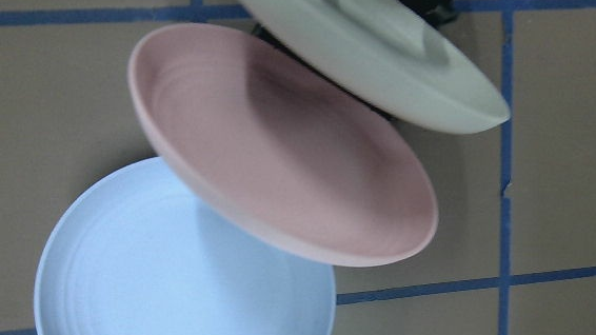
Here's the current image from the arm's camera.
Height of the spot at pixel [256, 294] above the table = 3 cm.
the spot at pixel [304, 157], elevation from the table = 9 cm.
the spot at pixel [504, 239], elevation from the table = 0 cm.
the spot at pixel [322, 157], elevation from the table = 8 cm.
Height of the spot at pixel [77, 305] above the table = 5 cm.
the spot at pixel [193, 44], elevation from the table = 9 cm.
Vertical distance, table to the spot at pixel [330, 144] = 7 cm.
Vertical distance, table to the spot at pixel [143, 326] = 3 cm.
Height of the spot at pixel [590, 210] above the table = 0 cm.
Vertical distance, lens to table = 40 cm.
